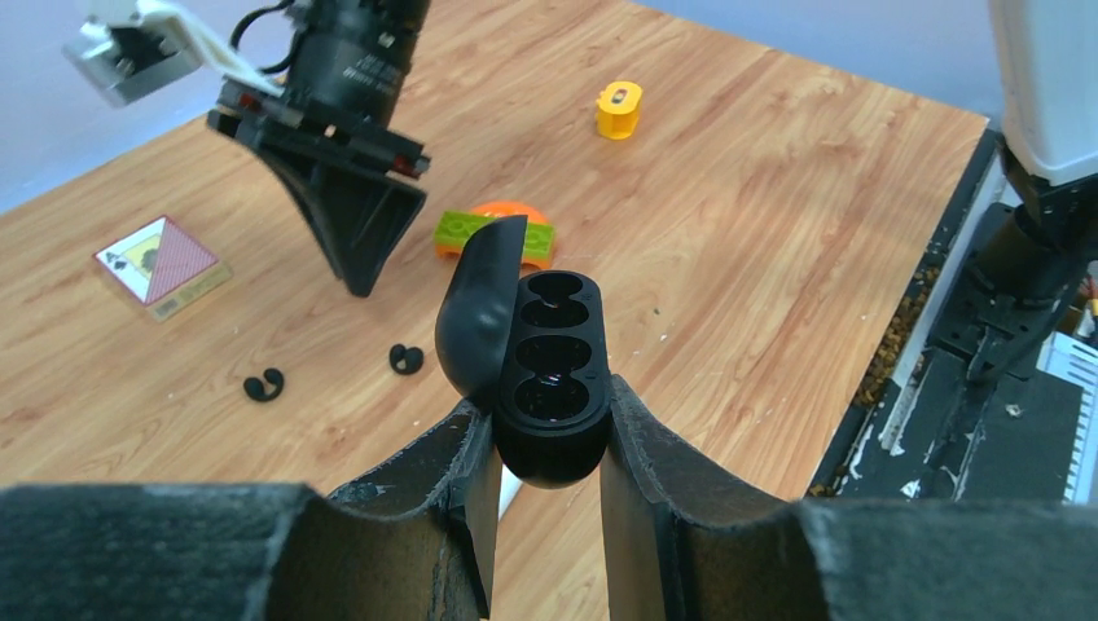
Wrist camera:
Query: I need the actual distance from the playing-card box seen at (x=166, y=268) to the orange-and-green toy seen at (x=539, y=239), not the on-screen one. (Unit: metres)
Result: My estimate is 0.304 metres.
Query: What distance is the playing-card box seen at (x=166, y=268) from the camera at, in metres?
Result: 0.451 metres.
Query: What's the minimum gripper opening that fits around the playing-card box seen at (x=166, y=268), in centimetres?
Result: Somewhere near 6.3 centimetres.
